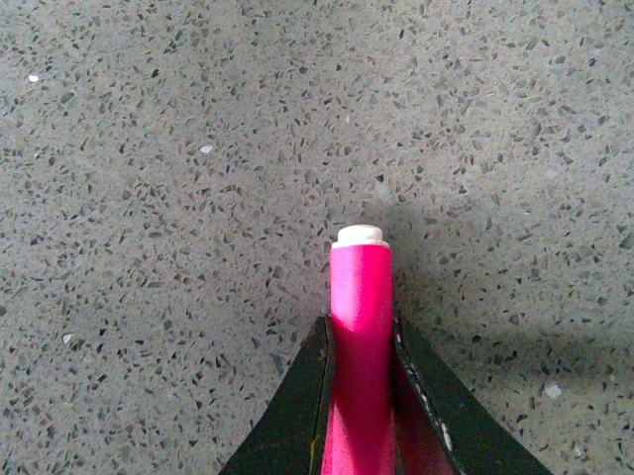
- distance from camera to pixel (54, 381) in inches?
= 4.5
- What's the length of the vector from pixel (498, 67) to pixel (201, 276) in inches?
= 4.2
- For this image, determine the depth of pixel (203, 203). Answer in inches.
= 4.7
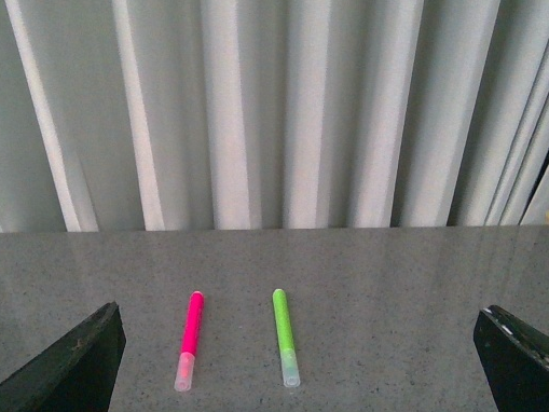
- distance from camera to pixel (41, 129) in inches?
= 22.6
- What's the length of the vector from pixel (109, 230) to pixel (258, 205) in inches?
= 9.8
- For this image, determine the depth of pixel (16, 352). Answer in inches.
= 17.4
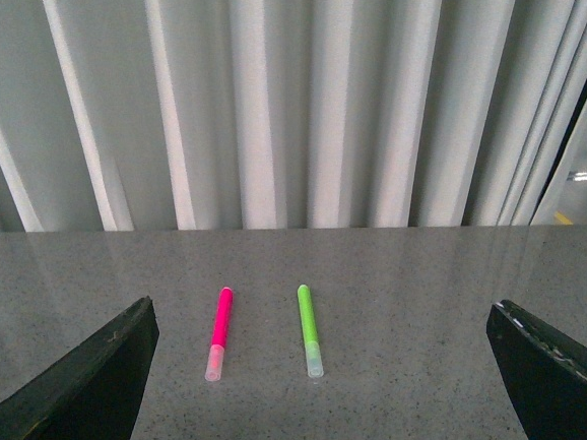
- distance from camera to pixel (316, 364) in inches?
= 16.5
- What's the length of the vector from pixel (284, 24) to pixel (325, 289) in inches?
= 14.1
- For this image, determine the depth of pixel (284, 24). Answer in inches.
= 21.4
